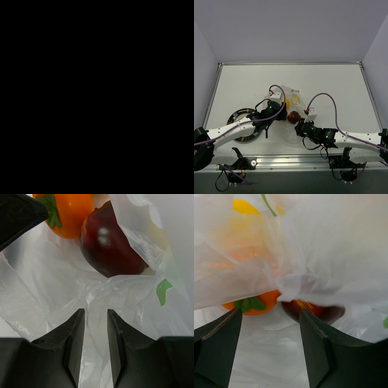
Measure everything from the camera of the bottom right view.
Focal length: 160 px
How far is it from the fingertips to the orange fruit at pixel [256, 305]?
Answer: 5 cm
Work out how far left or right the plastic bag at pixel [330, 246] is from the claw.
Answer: 9 cm to the right
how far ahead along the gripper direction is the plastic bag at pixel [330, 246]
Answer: 14 cm
